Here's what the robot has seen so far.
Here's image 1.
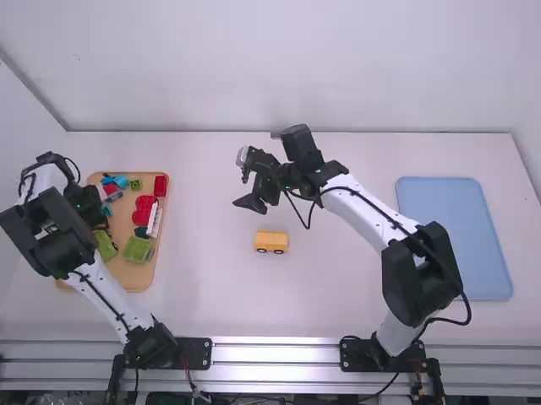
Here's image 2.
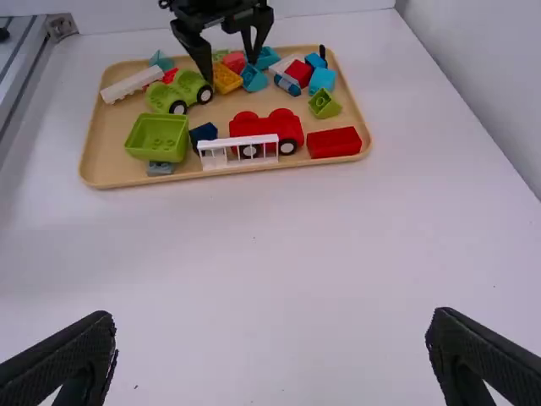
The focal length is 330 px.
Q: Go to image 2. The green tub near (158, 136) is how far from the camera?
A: 423 mm.
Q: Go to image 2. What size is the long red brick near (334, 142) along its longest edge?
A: 69 mm.
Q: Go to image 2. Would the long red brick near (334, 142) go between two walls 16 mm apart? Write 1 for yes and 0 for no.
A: 0
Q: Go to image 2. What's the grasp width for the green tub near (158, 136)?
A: 74 mm.
